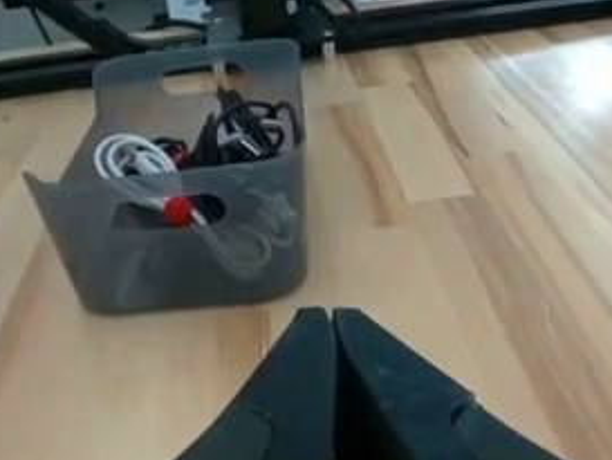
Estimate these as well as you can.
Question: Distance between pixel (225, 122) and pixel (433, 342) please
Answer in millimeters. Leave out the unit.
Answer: 164

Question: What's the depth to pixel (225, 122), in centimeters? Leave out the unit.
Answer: 39.9

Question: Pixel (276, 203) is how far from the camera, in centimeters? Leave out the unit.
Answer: 34.0

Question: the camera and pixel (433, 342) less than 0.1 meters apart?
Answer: no

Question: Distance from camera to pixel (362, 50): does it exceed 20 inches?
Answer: yes

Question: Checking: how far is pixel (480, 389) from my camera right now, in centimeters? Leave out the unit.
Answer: 30.3

